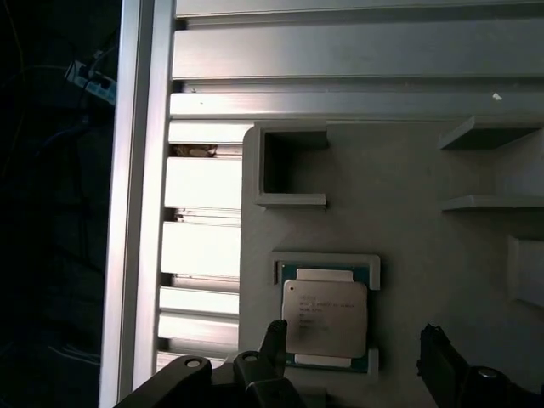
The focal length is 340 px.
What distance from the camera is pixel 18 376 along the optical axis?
114.6 cm

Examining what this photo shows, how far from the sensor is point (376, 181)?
0.177 metres

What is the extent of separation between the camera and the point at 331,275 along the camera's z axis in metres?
0.168

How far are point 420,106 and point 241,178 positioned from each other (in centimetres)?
10.4

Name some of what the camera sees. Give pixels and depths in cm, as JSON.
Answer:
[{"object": "grey tray", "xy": [408, 213], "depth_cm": 17.3}, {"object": "slatted aluminium table", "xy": [205, 246], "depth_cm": 20.0}, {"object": "cpu", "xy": [325, 319], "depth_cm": 16.4}]

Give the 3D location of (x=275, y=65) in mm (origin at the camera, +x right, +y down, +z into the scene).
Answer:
(3, -85, 196)

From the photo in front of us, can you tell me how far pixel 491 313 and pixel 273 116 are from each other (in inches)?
6.03

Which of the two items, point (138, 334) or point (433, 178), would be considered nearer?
point (433, 178)

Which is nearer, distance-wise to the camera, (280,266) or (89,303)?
(280,266)

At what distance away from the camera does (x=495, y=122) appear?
0.137 meters

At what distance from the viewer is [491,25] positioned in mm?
174

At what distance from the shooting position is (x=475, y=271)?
16.6 cm

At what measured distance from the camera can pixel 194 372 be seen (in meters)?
0.095

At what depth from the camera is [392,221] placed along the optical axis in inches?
6.88

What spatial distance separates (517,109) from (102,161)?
116.0cm

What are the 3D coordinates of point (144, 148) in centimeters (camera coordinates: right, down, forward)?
(-7.8, -3.9, 20.9)

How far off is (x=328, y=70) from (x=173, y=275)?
0.495ft

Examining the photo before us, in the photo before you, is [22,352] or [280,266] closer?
[280,266]
